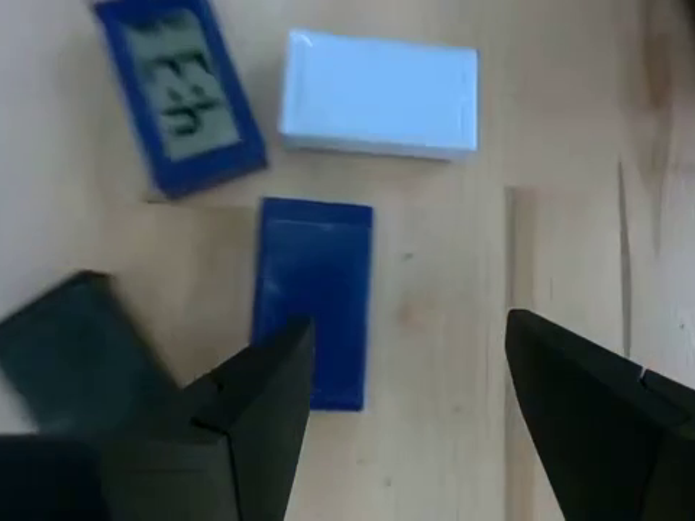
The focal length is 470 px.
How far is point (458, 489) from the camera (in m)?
0.15
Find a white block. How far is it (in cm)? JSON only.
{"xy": [380, 94], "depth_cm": 14.8}
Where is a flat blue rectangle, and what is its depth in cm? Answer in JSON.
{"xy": [312, 303], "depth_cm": 13.8}
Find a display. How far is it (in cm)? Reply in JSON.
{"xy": [180, 90], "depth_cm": 14.3}
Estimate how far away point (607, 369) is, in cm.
7.5
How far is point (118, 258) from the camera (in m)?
0.15
